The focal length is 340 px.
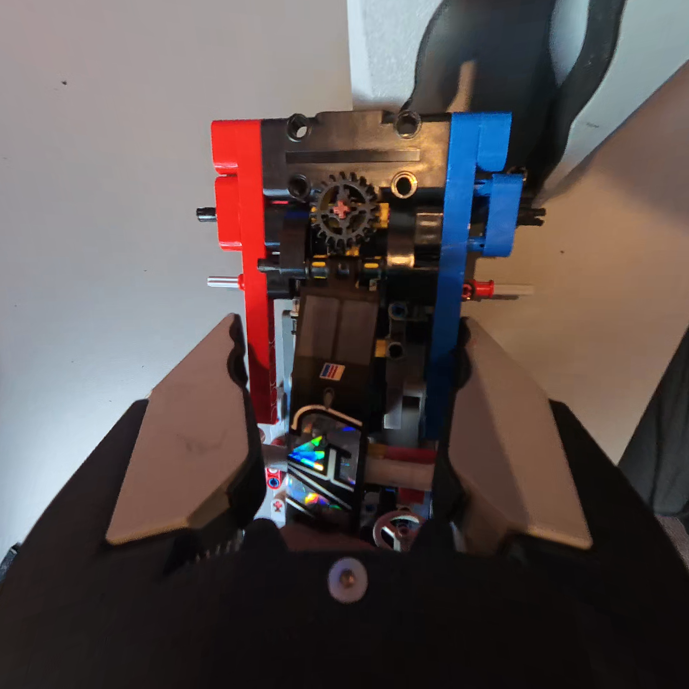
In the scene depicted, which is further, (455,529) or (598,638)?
(455,529)

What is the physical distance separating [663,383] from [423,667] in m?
0.289

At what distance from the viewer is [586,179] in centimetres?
13.2

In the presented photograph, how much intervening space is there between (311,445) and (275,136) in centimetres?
9.4

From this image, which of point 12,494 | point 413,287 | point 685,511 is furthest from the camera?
point 685,511

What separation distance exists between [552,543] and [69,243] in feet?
0.749

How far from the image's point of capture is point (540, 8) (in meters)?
0.122

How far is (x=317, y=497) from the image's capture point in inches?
4.10

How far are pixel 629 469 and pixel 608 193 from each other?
0.741ft

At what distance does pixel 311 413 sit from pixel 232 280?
0.206 feet

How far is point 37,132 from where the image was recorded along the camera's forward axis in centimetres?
16.4

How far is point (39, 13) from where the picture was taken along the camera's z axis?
0.151 metres

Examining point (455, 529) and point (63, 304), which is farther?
point (63, 304)

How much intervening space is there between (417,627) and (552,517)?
0.033 meters

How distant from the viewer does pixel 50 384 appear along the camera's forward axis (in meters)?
0.198

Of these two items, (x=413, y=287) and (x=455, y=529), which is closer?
(x=455, y=529)

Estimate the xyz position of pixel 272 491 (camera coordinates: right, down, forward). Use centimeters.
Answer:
(-4.0, 8.1, 18.6)

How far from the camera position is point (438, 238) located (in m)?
0.102

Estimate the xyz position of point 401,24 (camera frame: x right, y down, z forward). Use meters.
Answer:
(0.014, -0.080, 0.085)

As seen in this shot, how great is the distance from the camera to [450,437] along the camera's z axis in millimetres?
77

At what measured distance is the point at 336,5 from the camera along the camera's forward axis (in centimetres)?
13.2

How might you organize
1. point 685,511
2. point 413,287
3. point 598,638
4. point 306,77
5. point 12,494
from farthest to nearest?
point 685,511 > point 12,494 > point 306,77 > point 413,287 > point 598,638

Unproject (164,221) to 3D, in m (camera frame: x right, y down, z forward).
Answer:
(-0.086, -0.059, 0.164)
